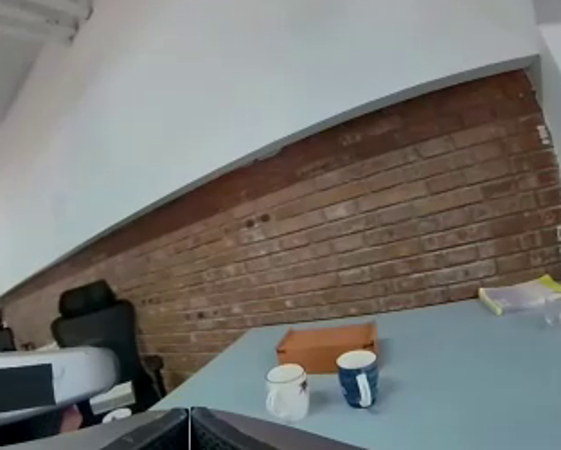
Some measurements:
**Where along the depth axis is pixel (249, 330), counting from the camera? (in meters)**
About 1.108 m.

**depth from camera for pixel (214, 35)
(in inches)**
About 38.8 in.

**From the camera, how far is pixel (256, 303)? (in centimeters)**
About 112.8 cm.

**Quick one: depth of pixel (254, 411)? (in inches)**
About 19.7 in.

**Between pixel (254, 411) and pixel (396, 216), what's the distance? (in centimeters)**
About 74.9 cm.

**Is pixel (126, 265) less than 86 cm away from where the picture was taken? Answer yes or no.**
No.

